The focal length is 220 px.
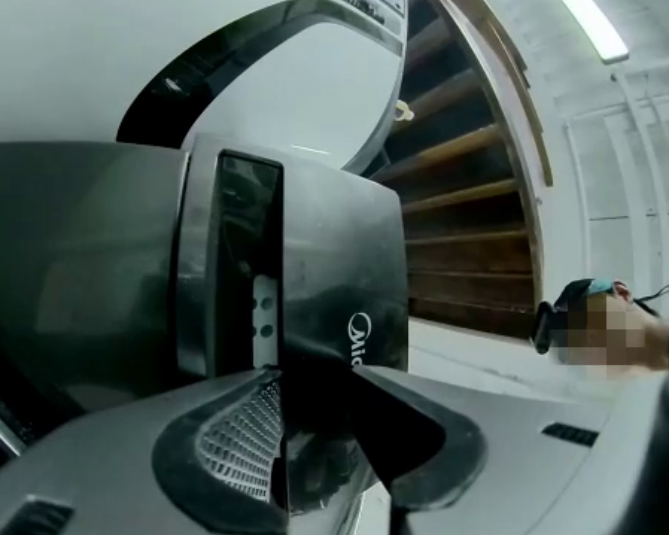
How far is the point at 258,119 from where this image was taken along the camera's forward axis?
282 mm

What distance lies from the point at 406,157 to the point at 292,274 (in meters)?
1.422

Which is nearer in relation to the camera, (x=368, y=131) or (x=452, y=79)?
(x=368, y=131)

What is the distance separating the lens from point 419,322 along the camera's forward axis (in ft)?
6.112

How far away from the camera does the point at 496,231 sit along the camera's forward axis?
1.103m

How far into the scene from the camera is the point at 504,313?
4.362 ft

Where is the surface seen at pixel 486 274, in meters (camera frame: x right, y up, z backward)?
(0.964, -0.052, -1.294)

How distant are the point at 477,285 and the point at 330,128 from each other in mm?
1554

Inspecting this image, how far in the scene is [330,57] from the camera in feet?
0.885

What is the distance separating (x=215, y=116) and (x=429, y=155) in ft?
4.075

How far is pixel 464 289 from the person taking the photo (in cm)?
154.4

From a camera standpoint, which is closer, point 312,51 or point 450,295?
point 312,51

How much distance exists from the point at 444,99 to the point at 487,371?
1692mm

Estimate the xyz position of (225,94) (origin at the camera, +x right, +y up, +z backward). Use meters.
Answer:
(-0.142, 0.231, -0.234)

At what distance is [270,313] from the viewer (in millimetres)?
102

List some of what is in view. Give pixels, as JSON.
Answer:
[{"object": "drawer", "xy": [343, 271]}]

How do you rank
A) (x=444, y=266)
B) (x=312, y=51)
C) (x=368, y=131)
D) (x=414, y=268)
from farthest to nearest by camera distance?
(x=414, y=268) > (x=444, y=266) > (x=368, y=131) > (x=312, y=51)

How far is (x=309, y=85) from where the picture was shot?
0.278 meters
